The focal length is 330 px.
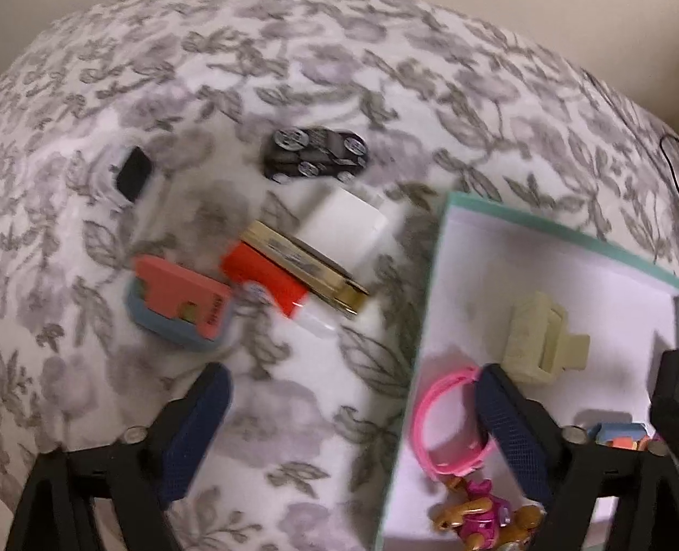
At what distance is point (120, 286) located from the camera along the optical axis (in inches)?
7.64

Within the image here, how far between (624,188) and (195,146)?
405 mm

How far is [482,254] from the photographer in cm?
20.8

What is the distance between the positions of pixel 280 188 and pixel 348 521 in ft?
0.713

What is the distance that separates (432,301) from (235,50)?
0.298m

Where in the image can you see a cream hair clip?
(538, 338)

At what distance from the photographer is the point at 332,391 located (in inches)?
7.20

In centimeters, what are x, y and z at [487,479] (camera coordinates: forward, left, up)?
(15.4, -8.5, -12.0)

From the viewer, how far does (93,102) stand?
0.249 m

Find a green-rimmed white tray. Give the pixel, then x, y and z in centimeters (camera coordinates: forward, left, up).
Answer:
[559, 239], at (19.9, -15.6, 2.5)

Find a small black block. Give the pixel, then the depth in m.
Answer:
(133,172), 0.201 m

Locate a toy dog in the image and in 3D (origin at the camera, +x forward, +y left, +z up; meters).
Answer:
(483, 517), at (0.137, -0.079, -0.135)

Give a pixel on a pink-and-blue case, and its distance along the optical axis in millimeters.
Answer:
[179,305], 174 millimeters

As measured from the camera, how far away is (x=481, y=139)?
22.9cm

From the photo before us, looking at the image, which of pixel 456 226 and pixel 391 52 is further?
pixel 391 52

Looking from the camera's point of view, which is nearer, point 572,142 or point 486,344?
point 486,344

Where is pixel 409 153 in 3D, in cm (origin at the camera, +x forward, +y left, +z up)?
(23.2, -5.1, 9.0)

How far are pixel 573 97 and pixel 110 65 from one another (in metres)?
0.549

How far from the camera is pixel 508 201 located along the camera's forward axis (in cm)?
22.5

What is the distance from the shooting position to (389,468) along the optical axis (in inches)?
6.67

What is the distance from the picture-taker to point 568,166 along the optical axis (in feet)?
0.776

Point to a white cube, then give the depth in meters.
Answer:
[348,223], 0.186 meters

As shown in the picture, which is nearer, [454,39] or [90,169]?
[90,169]
